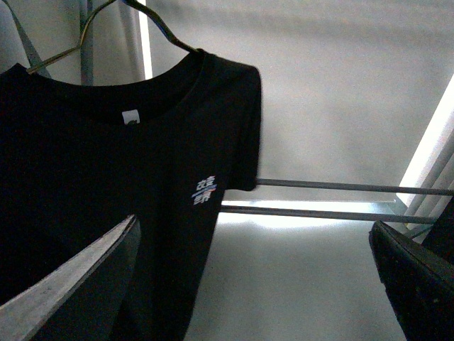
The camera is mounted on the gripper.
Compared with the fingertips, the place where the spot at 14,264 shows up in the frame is lower.
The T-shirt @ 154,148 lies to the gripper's left.
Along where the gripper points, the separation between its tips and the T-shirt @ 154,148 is 7.8 inches.
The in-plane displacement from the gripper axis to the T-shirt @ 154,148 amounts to 3.4 inches left and 2.4 inches down.
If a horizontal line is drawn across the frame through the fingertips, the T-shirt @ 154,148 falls above it.
